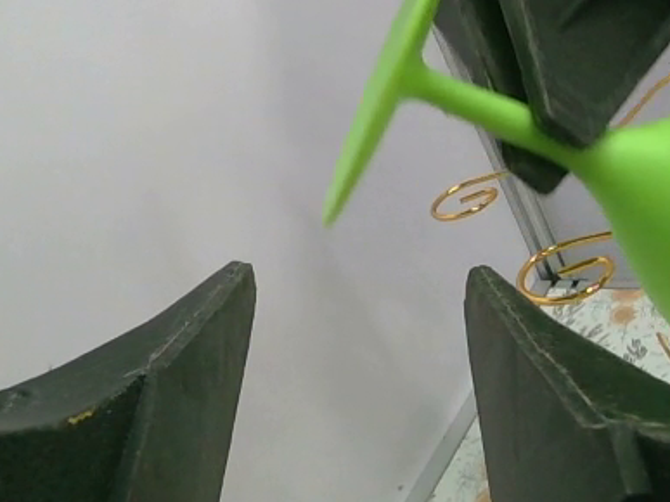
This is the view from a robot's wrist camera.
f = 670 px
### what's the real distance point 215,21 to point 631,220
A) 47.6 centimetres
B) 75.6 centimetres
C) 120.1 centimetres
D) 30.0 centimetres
A)

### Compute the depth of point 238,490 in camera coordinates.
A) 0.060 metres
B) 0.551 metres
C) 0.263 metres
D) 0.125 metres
B)

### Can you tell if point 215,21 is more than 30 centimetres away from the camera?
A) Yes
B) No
A)

